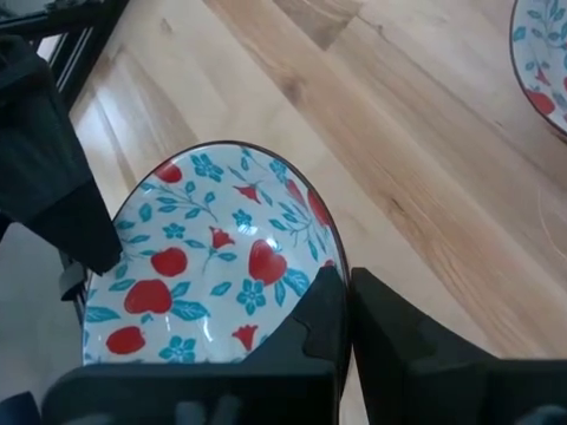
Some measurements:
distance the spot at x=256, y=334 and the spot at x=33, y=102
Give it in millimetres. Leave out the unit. 122
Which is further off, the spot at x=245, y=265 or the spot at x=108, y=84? spot at x=108, y=84
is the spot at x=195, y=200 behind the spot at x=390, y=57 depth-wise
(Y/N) N
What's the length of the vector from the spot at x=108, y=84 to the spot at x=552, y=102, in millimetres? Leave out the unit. 470
